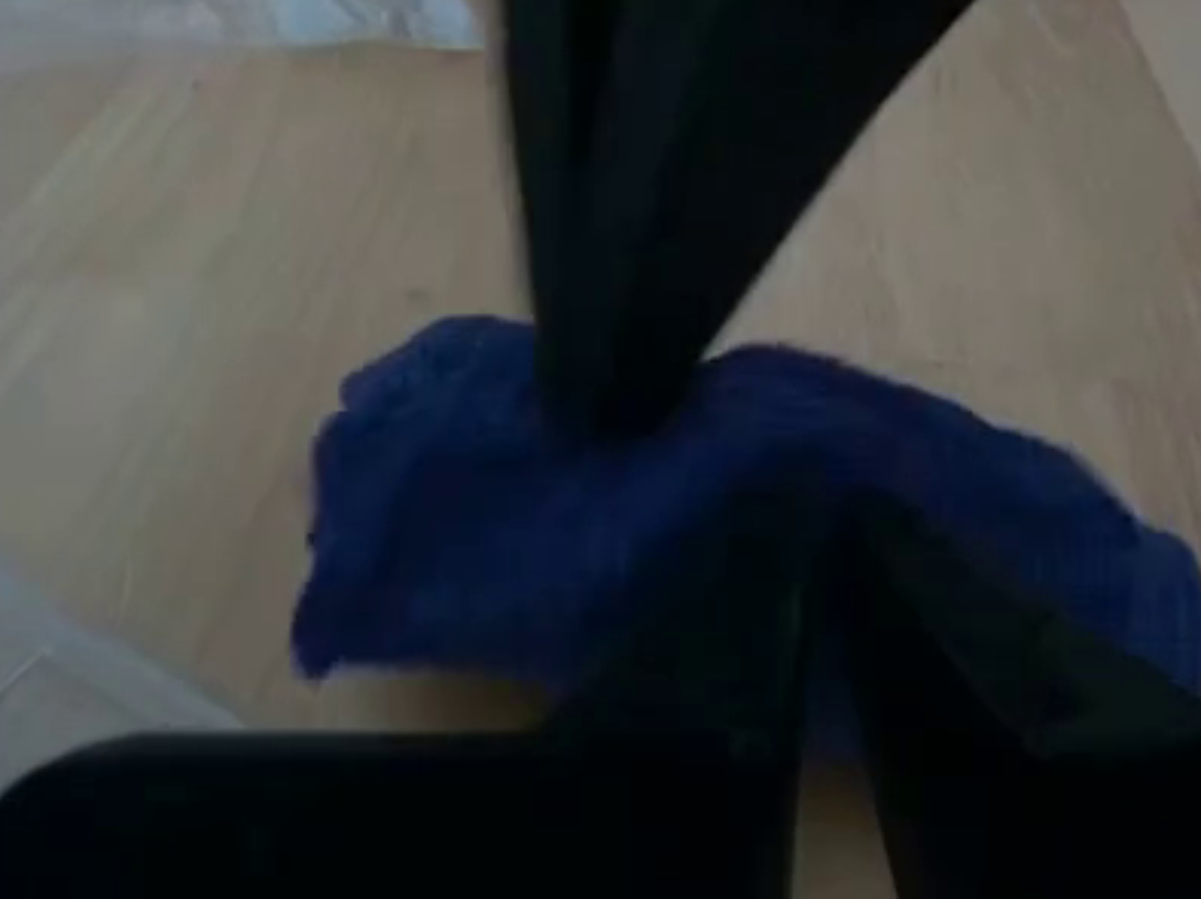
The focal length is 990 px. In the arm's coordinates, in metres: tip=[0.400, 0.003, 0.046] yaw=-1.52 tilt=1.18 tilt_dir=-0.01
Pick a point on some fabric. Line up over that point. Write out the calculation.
Fabric: at (495, 519)
Where the gripper would land: (764, 722)
Offset right in the image: about -0.036 m
Offset up in the image: about 0.000 m
Image right, in the arm's axes = (cos(yaw), sin(yaw)) = (cos(-1.52), sin(-1.52)) = (0.051, -0.999)
Image up, in the arm's axes = (-sin(yaw), cos(yaw)) = (0.999, 0.051)
Move = offset right * image right + offset up * image up = -0.036 * (0.051, -0.999) + 0.000 * (0.999, 0.051) = (-0.002, 0.036) m
Goal = tip + move = (0.400, 0.003) + (-0.002, 0.036) = (0.398, 0.039) m
Length of the move = sqrt((-0.002)^2 + 0.036^2) = 0.036 m
Lined up already (within 0.02 m)? 0.036 >= 0.02, so no
